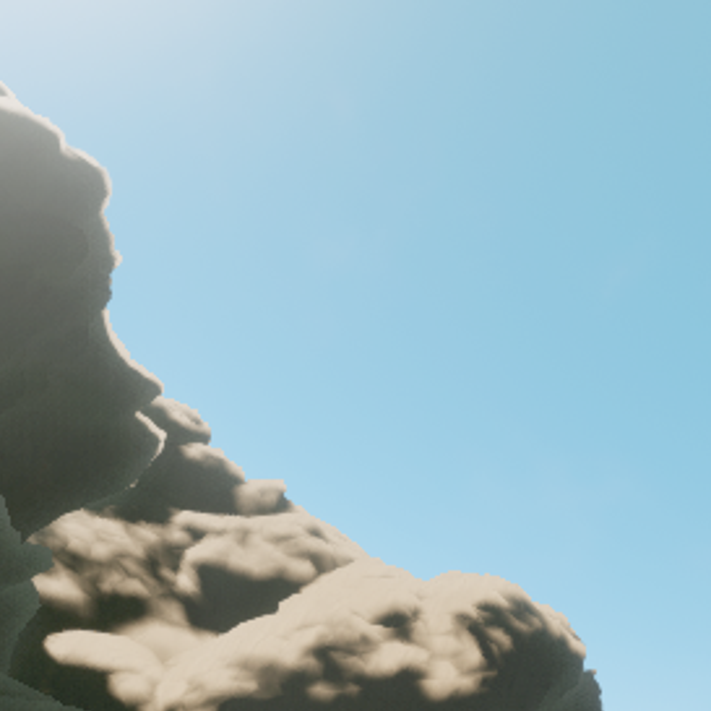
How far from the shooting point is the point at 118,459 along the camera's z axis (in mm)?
55917

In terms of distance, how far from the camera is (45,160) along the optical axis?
42494 millimetres

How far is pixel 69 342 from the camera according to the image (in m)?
46.9

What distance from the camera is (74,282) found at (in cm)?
4687

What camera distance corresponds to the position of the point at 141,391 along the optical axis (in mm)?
55007

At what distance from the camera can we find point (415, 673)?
78.9 metres

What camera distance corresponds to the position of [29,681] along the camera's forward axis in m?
75.8

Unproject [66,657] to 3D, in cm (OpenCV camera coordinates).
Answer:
(-2713, 2846, 7664)

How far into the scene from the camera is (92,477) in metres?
55.0

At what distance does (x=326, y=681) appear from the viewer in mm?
77074

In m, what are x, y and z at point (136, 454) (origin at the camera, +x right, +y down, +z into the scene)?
(-15.20, 6.99, 57.19)

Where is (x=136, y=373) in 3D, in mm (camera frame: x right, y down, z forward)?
(-14408, 1335, 54387)
